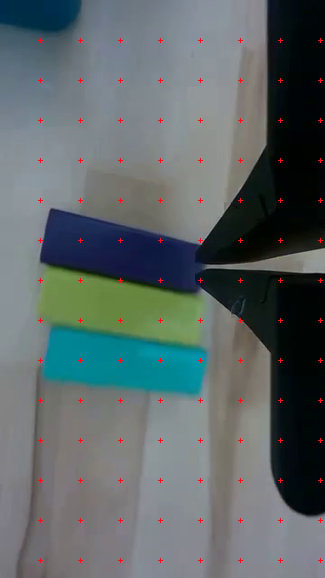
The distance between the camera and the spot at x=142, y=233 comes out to fourteen centimetres.
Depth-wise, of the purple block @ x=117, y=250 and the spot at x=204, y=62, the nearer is the purple block @ x=117, y=250.
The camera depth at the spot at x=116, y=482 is fifteen centimetres.
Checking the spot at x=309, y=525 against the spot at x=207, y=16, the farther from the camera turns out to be the spot at x=309, y=525.
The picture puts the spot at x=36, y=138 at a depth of fourteen centimetres.
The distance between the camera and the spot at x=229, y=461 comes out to seventeen centimetres.
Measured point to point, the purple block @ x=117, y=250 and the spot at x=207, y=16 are fourteen centimetres apart.
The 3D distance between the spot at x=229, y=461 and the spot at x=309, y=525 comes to eight centimetres.
